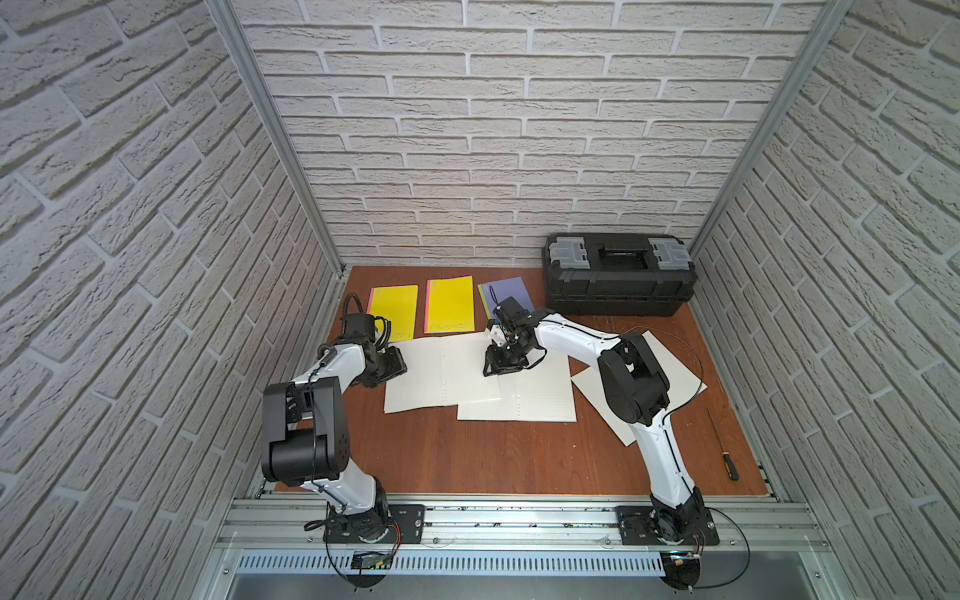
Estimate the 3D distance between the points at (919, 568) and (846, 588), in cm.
18.2
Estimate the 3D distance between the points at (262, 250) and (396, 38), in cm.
56.0
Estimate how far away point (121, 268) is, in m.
0.53
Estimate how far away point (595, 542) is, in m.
0.74
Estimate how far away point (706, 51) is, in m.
0.78
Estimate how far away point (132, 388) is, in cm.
55.0
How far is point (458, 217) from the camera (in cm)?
112.2
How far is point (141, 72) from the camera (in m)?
0.55
